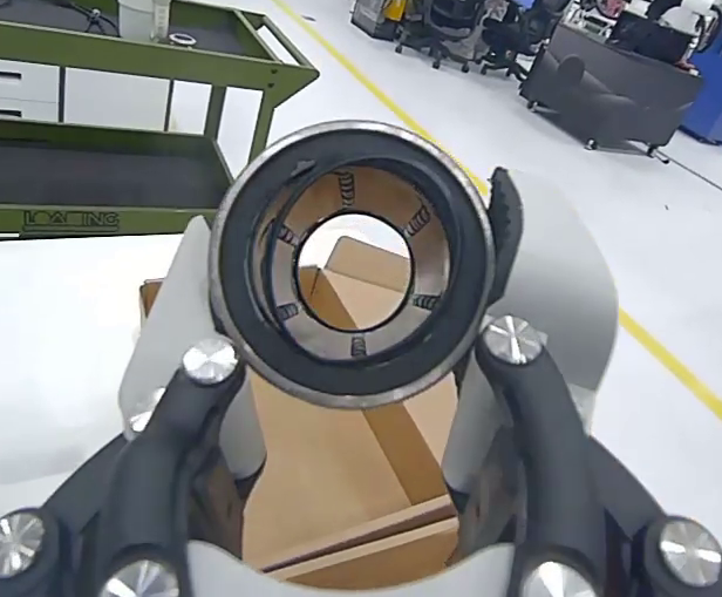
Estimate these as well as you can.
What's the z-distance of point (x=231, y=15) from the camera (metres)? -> roughly 1.149 m
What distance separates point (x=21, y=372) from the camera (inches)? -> roughly 22.5 in
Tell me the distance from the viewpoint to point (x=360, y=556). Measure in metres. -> roughly 0.454 m
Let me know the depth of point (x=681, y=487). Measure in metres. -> roughly 1.522 m
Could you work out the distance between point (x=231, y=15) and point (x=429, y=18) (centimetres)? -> roughly 363.4 cm
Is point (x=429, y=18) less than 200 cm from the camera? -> no
